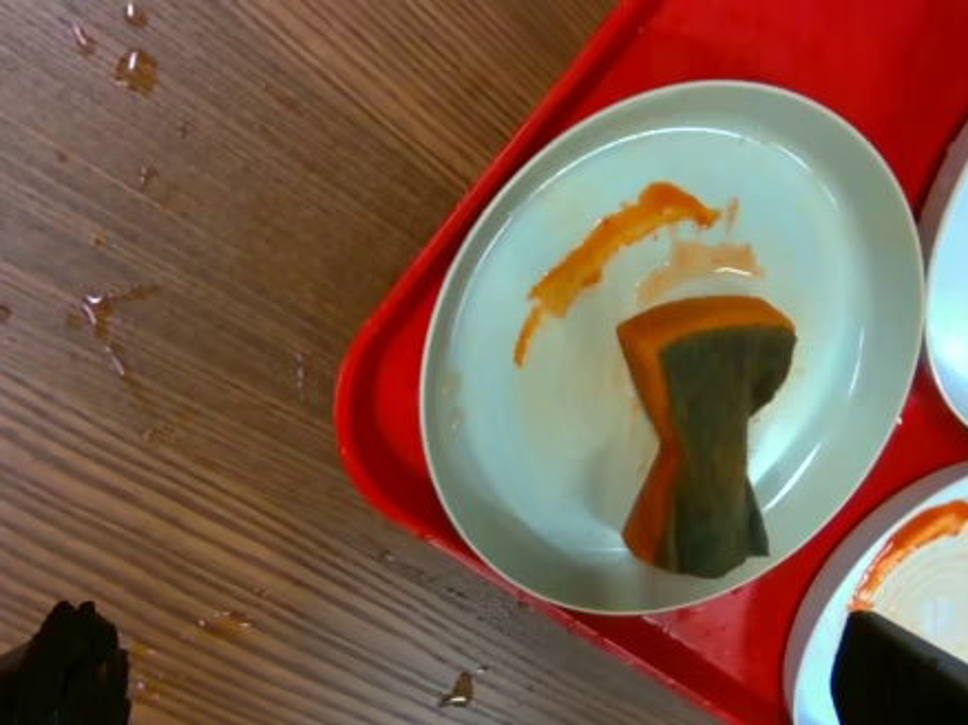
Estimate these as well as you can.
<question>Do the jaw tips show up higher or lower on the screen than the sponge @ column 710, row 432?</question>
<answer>Lower</answer>
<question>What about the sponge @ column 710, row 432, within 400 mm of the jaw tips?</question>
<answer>Yes</answer>
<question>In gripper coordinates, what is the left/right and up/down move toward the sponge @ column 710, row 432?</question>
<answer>76 mm to the right, then 40 mm down</answer>
